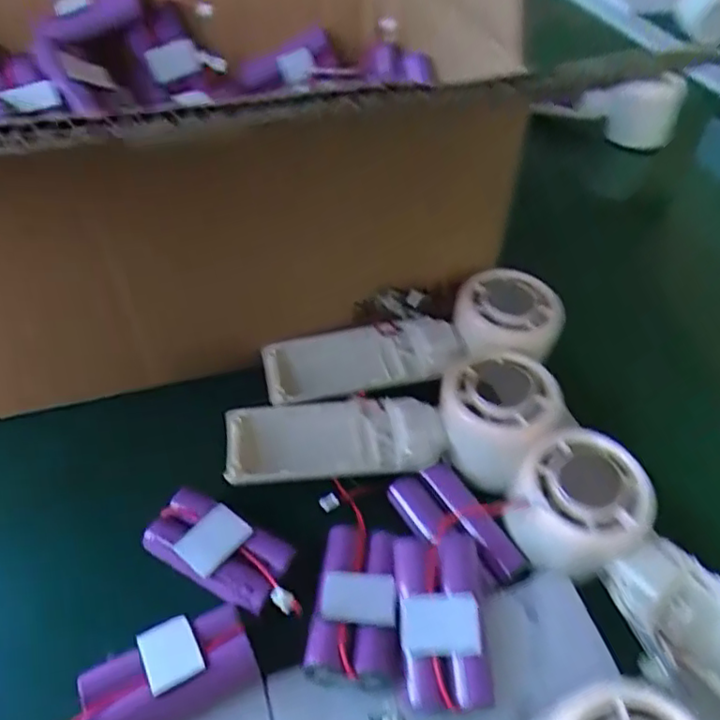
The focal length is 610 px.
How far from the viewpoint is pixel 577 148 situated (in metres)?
0.590

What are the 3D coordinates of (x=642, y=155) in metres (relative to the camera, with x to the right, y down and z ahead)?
(0.281, -0.204, 0.604)

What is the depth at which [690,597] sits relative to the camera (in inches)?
10.39

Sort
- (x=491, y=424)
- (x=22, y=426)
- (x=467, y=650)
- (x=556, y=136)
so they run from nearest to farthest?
1. (x=467, y=650)
2. (x=491, y=424)
3. (x=22, y=426)
4. (x=556, y=136)

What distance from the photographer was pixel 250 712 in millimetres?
241

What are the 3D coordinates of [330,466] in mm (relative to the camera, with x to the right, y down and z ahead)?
(-15, 53, 302)

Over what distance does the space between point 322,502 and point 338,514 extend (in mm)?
10

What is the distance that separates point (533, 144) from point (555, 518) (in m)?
0.422

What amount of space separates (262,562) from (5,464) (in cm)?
16.6

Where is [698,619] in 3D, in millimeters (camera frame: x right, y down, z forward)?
(146, 111, 261)

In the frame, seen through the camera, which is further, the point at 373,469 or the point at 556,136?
the point at 556,136

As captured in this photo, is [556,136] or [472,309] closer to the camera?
[472,309]

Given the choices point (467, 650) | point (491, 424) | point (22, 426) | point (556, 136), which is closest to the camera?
point (467, 650)

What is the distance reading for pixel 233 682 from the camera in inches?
9.69

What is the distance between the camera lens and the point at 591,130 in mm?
582

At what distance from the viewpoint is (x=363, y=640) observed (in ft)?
0.803

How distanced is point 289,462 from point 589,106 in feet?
1.516

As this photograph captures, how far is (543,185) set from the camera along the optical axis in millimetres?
604

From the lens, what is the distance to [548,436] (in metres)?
0.281

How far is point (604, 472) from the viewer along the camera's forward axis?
26.8 centimetres

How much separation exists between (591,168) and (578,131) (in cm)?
4.4

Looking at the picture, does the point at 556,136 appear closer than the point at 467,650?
No

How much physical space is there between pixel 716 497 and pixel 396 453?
74.3 cm
